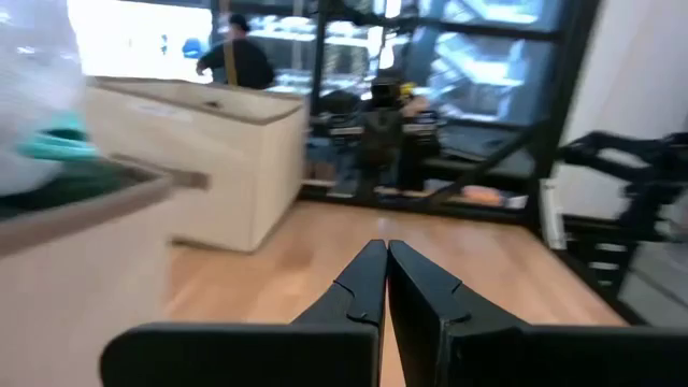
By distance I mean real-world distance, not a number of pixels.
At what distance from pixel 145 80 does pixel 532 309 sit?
2.462ft

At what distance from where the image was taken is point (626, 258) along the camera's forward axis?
2.544 ft

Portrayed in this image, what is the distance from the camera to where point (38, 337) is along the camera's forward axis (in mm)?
129

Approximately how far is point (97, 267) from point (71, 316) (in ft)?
0.069

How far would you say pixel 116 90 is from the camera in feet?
1.545

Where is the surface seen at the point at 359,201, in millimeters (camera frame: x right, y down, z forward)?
(29, 9, 816)

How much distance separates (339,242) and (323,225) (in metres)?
0.077

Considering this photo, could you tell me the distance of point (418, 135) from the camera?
590 millimetres

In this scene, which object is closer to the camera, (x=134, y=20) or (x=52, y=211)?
(x=52, y=211)

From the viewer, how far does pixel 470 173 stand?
0.783m

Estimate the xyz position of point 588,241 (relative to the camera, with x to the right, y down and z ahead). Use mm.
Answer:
(549, 99, 784)

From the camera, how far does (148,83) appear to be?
0.646 meters

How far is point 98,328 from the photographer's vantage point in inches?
6.30

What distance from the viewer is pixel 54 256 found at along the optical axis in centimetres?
12.9

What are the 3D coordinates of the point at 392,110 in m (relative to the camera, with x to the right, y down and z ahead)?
(0.075, -0.144, 0.573)

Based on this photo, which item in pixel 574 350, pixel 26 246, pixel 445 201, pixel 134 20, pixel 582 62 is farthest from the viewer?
pixel 134 20

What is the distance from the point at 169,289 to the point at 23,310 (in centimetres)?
33.2

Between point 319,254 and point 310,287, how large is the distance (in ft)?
0.332

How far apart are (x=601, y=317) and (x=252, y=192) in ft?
1.672

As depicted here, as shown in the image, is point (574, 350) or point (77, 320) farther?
point (77, 320)

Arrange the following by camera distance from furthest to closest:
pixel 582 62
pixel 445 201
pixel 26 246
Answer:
1. pixel 445 201
2. pixel 582 62
3. pixel 26 246

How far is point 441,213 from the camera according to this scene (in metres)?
0.816

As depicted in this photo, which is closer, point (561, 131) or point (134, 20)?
point (561, 131)
